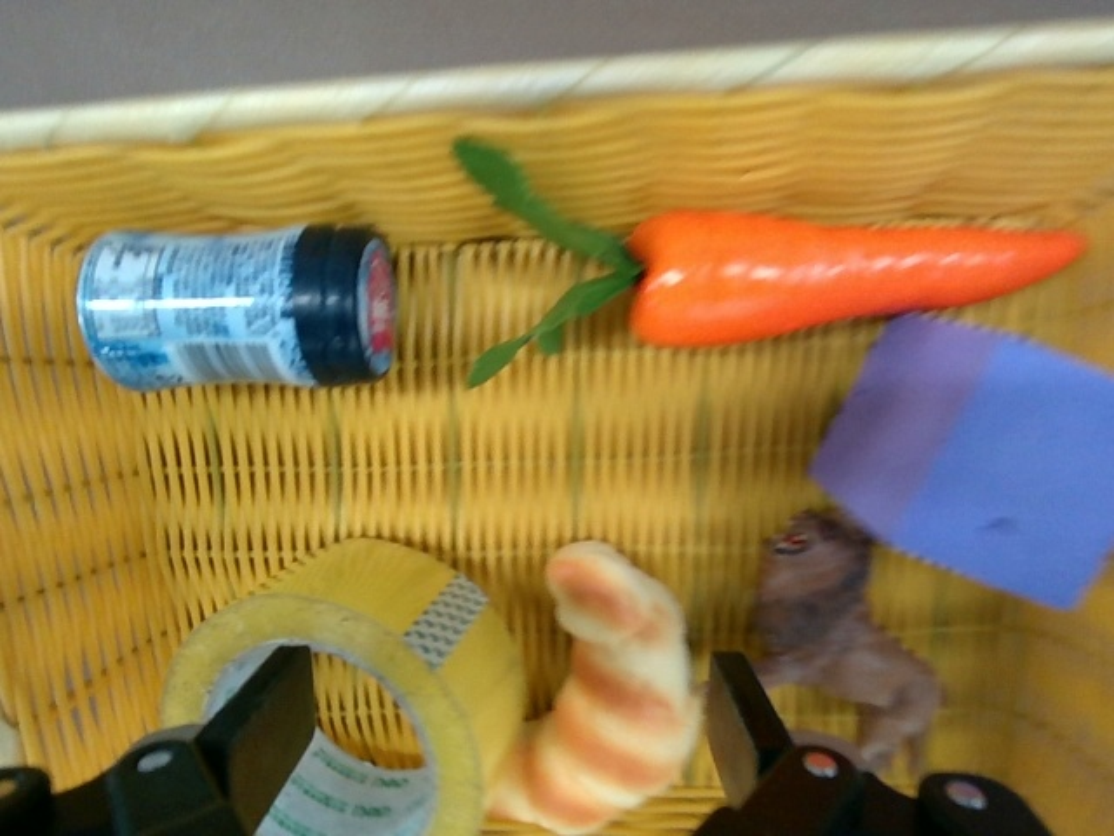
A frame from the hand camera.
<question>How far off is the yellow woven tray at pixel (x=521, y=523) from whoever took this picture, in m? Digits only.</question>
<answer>0.247</answer>
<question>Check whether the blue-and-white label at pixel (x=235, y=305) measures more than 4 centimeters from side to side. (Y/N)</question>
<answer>Y</answer>
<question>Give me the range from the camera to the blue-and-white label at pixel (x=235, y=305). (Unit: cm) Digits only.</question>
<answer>18.5</answer>
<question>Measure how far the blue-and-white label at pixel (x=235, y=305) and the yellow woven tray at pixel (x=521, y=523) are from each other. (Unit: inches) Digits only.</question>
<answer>4.7</answer>
